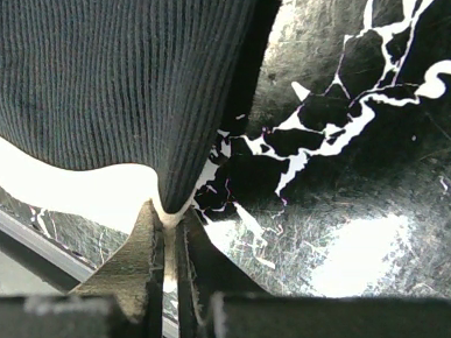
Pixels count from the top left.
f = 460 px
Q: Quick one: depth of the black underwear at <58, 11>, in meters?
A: I'd say 0.120 m.
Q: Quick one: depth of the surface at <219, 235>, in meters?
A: I'd say 0.149 m.
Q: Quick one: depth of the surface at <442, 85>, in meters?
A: I'd say 0.092 m.
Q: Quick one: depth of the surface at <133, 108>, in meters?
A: I'd say 0.126 m.
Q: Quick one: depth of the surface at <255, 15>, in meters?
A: I'd say 0.100 m.
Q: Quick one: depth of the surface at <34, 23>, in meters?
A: I'd say 0.126 m.
